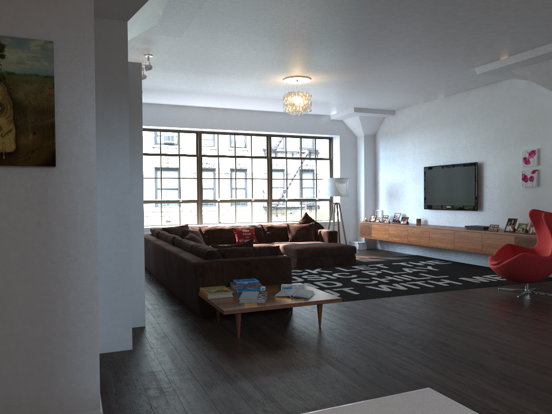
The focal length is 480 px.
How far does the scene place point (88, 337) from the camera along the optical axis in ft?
7.90

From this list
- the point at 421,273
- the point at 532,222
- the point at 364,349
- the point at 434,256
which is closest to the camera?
the point at 364,349

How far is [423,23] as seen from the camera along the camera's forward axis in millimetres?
5021

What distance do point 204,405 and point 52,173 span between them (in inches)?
59.4

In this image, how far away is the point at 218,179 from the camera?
32.9ft

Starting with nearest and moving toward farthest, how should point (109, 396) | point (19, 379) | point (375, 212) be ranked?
point (19, 379) → point (109, 396) → point (375, 212)

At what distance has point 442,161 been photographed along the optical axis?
348 inches

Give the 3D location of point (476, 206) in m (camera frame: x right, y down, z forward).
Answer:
(3.37, 0.00, 8.02)

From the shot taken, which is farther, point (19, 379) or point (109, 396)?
point (109, 396)

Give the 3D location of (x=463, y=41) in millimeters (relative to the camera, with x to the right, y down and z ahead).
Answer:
(2206, -1946, 5630)

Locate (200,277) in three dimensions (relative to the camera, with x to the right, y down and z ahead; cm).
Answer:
(-73, 69, 465)

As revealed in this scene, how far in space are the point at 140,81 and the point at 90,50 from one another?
2017 mm

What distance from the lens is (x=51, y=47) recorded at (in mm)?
2296

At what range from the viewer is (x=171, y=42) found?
5575mm

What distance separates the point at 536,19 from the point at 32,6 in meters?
4.76

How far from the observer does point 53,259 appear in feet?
7.68

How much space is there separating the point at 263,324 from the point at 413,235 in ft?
17.3

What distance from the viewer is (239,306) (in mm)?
3965

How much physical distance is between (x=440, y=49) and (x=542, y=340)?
3.67 meters

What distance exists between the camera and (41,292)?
7.62 ft

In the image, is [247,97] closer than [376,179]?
Yes

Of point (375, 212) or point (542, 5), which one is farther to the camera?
point (375, 212)

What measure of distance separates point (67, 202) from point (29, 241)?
25 centimetres
